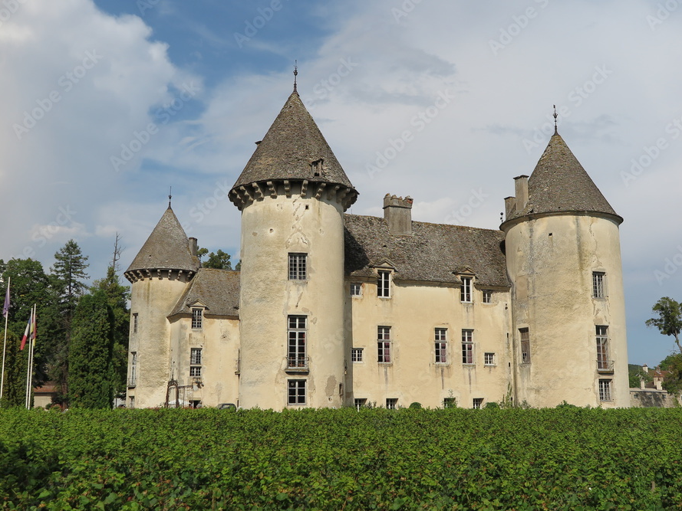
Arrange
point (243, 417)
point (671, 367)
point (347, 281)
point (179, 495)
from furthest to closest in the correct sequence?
point (671, 367), point (347, 281), point (243, 417), point (179, 495)

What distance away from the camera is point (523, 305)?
3494 centimetres

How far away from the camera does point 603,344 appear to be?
3261 cm

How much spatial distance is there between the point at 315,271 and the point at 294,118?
7.75 meters

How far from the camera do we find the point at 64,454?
31.7 feet

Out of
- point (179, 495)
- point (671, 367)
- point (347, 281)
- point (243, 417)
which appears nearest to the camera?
point (179, 495)

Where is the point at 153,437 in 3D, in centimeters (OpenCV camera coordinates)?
(-365, 353, 1298)

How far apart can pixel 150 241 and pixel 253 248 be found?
652 inches

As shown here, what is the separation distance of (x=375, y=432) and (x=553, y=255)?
71.2 ft

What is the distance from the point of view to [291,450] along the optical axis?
1101 cm

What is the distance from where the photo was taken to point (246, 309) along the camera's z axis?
29.4 m

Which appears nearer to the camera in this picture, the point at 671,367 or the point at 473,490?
the point at 473,490

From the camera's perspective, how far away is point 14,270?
57967 mm

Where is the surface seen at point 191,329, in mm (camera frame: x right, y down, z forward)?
(-9183, 4524, 41011)

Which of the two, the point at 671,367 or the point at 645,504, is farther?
the point at 671,367

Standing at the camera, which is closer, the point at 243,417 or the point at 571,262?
the point at 243,417

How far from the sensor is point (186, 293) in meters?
42.5

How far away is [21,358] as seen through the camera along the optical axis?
36264 millimetres

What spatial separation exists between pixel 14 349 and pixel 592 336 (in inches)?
1176

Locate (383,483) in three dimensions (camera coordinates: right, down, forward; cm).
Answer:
(56, 303, 881)

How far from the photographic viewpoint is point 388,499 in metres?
8.78

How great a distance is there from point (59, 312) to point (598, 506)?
58436mm

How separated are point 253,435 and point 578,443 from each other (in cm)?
728
